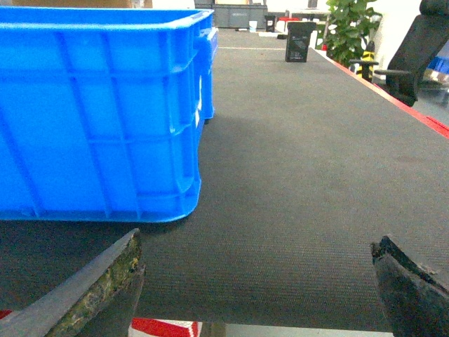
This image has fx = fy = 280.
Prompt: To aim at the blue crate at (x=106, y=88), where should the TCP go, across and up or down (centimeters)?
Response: 9.8 centimetres left, 2.3 centimetres up

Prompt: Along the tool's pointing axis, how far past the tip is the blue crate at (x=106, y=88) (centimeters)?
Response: approximately 12.6 centimetres

